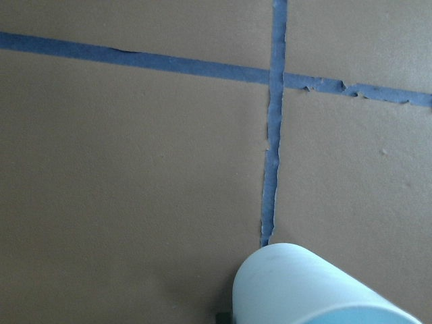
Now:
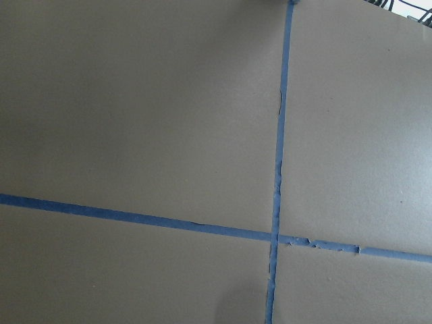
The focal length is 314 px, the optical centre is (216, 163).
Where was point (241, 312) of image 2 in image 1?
[214, 206]
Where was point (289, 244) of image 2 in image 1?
[307, 89]
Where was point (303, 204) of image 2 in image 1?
[332, 20]
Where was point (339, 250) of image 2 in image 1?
[404, 103]
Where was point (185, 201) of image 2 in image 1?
[95, 9]
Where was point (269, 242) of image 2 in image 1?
[266, 86]
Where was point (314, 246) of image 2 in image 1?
[354, 94]
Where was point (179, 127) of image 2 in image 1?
out of view
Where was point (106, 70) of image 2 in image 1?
out of view
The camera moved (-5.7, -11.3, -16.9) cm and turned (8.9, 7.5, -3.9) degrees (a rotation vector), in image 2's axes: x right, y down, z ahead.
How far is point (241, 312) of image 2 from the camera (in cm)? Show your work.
Match in image 1: (214, 206)
Lens distortion: small
Without the rotation = (214, 206) rotated by (-8.9, -7.5, 3.9) degrees = (167, 256)
Parallax in x = 167 - 241 = -74 px
Pixels from centre = 167 - 216 = -49 px
Depth = (focal length * move right - pixels from centre * move ahead) / parallax = (314 * (-5.7) - (-49) * (-16.9)) / (-74) = (-1789.8 - 828.1) / (-74) = -2617.9 / (-74) = 35.4 cm
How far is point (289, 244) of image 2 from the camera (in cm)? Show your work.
Match in image 1: (307, 89)
Lens distortion: small
Without the rotation = (307, 89) rotated by (-8.9, -7.5, 3.9) degrees = (265, 145)
Parallax in y = 145 - 244 = -99 px
Pixels from centre = 145 - 163 = -18 px
Depth = (focal length * move down - pixels from centre * move ahead) / parallax = (314 * (-11.3) - (-18) * (-16.9)) / (-99) = (-3548.2 - 304.2) / (-99) = -3852.4 / (-99) = 38.9 cm
